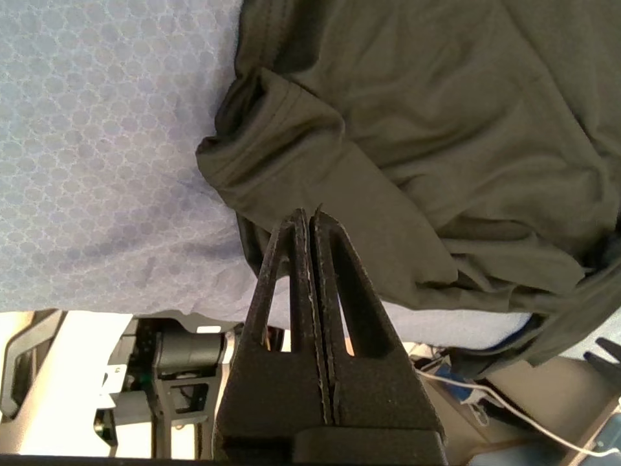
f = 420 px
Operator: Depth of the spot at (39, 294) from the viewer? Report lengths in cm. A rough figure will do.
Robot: 21cm
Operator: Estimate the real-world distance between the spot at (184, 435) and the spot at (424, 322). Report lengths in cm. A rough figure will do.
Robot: 59cm
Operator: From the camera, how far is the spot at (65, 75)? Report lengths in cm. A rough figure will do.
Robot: 16cm
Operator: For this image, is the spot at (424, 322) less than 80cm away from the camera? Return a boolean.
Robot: true
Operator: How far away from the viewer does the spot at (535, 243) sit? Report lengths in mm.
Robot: 343mm
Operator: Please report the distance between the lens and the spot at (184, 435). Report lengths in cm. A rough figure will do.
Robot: 78cm
